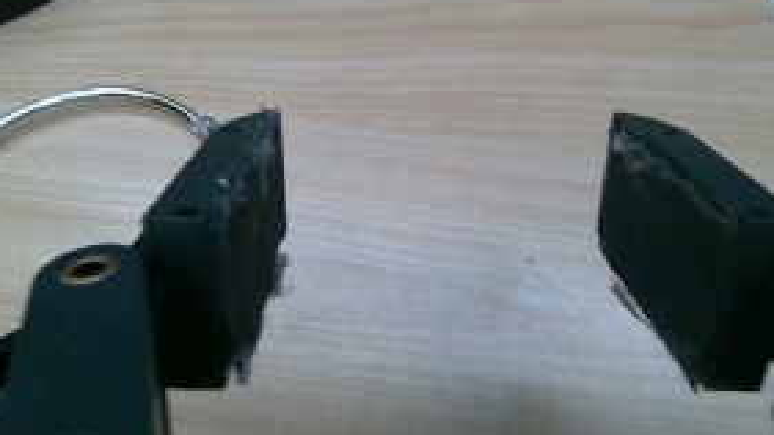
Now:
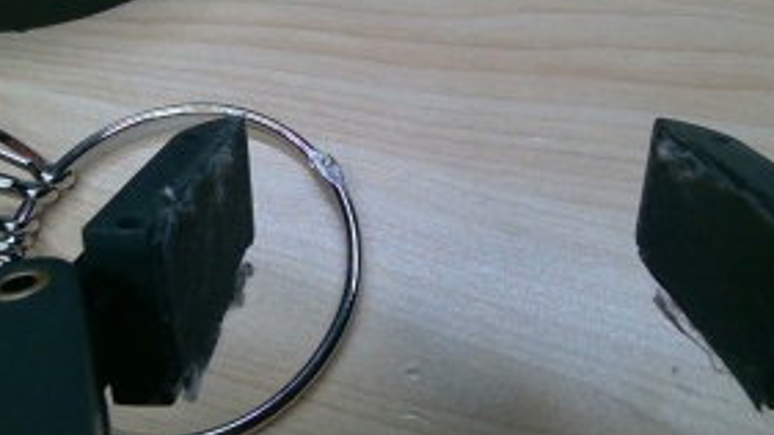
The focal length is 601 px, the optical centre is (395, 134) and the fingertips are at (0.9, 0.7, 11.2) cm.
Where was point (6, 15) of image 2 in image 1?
out of view
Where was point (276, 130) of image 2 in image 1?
[164, 103]
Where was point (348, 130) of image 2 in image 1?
[230, 98]
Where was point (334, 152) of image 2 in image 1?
[216, 116]
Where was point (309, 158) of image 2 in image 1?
[192, 122]
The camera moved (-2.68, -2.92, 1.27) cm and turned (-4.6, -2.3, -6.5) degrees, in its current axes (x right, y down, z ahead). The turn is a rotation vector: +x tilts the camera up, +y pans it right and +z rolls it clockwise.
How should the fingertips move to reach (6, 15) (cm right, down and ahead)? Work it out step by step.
In image 1: out of view, so can't triangulate
Depth ≈ 18.4 cm
Right of the camera = (x - centre x) × depth / focal length = (6 - 395) × 18.4 / 601 = -11.9 cm
Down from the camera = (y - centre y) × depth / focal length = (15 - 134) × 18.4 / 601 = -3.6 cm
Offset = (right, down, depth) - fingertips = (-11.9, -3.6, 18.4) - (0.9, 0.7, 11.2) = (-12.8, -4.3, 7.2) cm
If I closed now, would that point be between the fingertips? no
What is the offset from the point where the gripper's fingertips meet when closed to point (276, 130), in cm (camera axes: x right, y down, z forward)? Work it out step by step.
In image 1: (164, 103)
Lens distortion: small
With the camera's turn undone = (164, 103) rotated by (4.6, 2.3, 6.5) degrees = (197, 31)
Parallax in y = 31 - 130 = -99 px
Pixels from centre = 31 - 134 = -103 px
Depth = (focal length × move down - pixels from centre × move ahead) / parallax = (601 × (-2.92) - (-103) × 1.27) / (-99) = (-1754.92 - (-130.81)) / (-99) = -1624.11 / (-99) = 16.4 cm
Right of the camera = (x - centre x) × depth / focal length = (276 - 395) × 16.4 / 601 = -3.2 cm
Down from the camera = (y - centre y) × depth / focal length = (130 - 134) × 16.4 / 601 = -0.1 cm
Offset = (right, down, depth) - fingertips = (-3.2, -0.1, 16.4) - (0.9, 0.7, 11.2) = (-4.1, -0.8, 5.2) cm
If I closed now, would that point be between the fingertips? no
